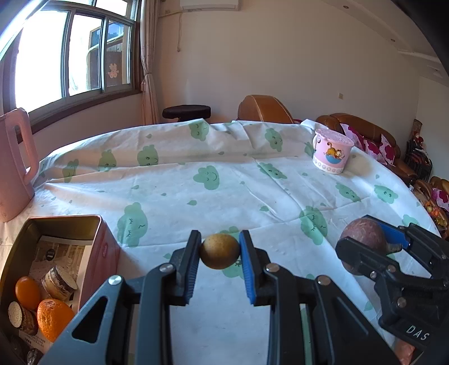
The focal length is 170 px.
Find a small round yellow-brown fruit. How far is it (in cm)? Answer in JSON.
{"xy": [220, 250], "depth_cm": 10.0}
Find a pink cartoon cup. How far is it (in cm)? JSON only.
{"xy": [332, 147], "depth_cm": 30.1}
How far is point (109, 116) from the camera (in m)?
1.29
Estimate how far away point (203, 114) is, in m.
1.83
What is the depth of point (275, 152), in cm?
37.1
